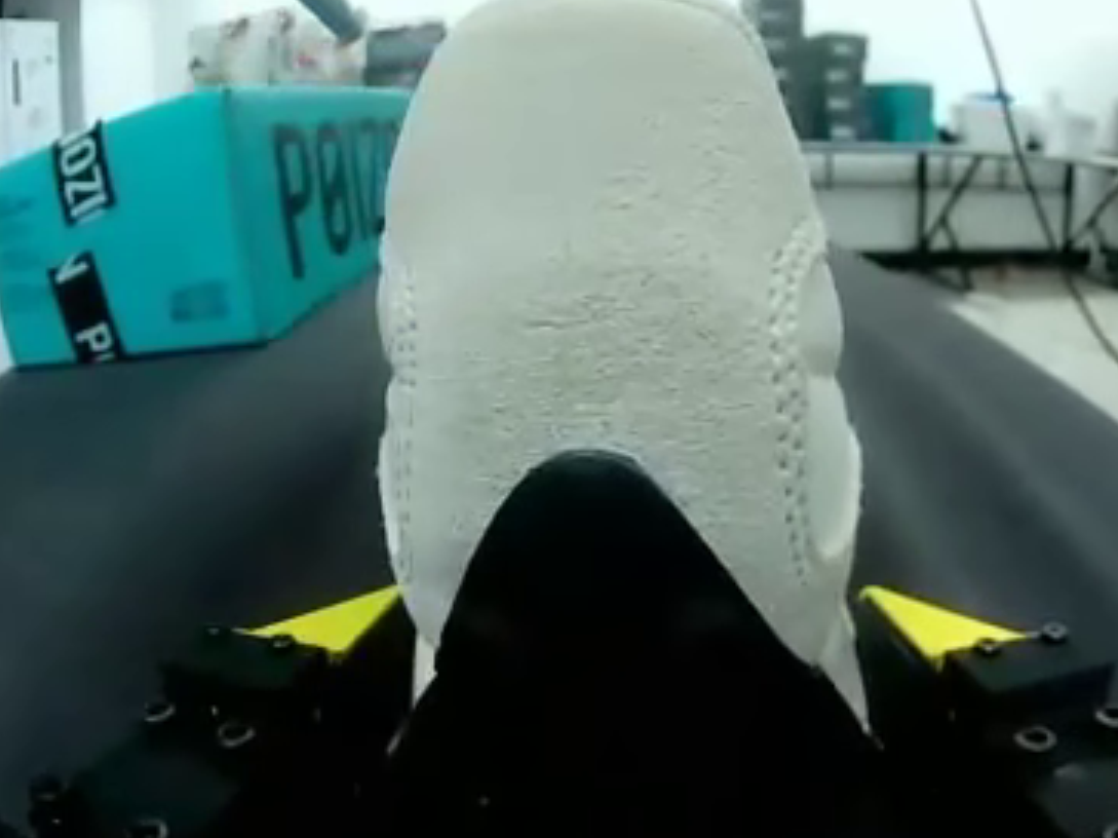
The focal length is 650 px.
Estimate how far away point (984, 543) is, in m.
0.152
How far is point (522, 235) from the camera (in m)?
0.080
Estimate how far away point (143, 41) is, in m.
2.471
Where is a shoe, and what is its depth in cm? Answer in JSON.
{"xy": [614, 275], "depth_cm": 8.0}
